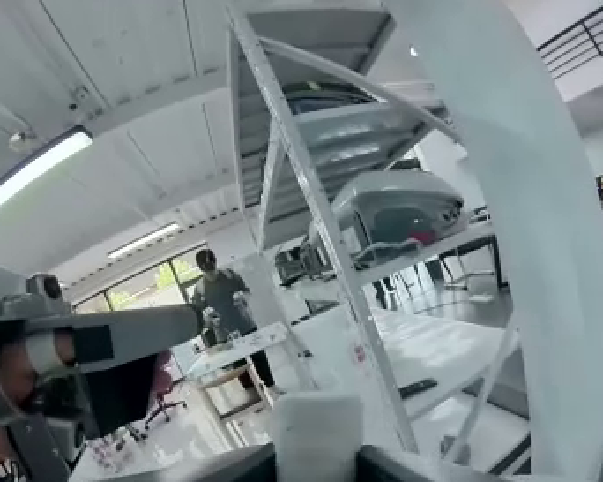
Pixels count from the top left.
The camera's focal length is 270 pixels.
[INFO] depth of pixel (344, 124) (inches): 30
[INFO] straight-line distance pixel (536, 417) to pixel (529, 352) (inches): 10
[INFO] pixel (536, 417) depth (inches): 21
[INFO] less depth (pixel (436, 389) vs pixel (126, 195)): pixel (436, 389)
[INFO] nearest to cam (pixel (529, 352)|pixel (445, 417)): pixel (529, 352)
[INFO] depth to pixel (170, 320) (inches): 6
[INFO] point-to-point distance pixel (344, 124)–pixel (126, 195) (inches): 133
